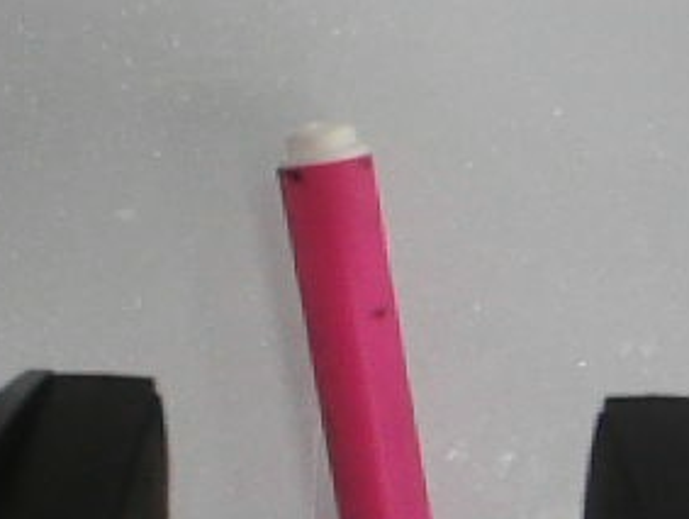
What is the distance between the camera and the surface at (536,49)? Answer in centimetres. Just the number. 20.2
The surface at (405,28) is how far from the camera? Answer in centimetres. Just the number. 20.0
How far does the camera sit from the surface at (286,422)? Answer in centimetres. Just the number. 20.7
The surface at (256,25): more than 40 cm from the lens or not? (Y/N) N
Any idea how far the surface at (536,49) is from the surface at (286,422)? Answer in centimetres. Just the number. 7.7
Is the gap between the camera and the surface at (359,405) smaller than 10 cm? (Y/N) N
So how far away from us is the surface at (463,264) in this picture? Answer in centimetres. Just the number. 20.5
